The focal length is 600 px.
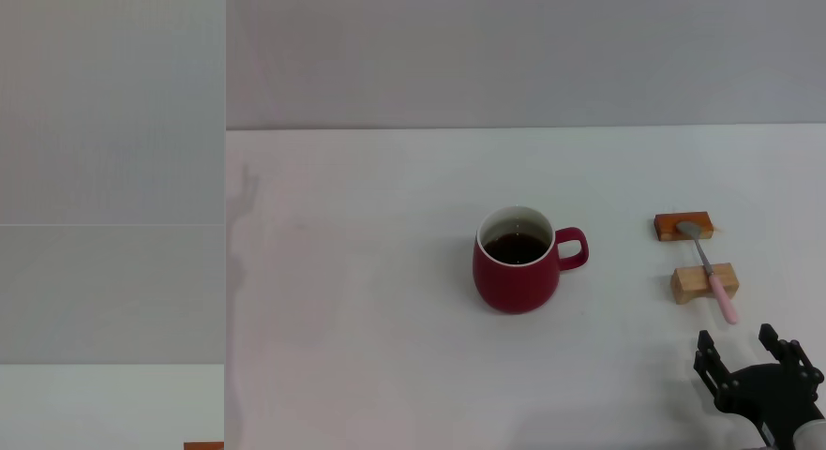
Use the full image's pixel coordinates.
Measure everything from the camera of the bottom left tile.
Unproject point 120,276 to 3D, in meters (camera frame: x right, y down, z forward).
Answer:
(0.007, -0.051, 0.493)

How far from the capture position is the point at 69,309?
0.511 meters

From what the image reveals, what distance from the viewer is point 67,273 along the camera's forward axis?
1.636 ft

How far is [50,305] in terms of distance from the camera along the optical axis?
512 millimetres

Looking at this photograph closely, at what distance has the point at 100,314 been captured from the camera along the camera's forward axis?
509 mm

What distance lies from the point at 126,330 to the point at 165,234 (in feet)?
0.291

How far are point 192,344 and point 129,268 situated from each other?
84 mm

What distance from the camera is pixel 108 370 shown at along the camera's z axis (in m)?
0.517

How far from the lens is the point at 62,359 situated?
20.91 inches

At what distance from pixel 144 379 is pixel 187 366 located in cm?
4.7

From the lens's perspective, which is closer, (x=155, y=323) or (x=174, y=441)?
(x=174, y=441)

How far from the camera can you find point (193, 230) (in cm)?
47.1

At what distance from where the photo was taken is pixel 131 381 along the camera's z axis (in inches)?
19.31

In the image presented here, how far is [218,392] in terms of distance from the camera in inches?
18.08

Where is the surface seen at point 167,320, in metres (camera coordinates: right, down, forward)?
(0.047, -0.014, 0.504)

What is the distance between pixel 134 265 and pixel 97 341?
0.252ft

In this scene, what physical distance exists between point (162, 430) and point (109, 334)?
134 millimetres

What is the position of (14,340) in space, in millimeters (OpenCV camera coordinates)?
(-85, 2, 530)

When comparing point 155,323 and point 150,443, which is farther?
point 155,323

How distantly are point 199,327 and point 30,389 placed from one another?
0.148 metres

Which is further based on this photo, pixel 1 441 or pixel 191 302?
pixel 191 302
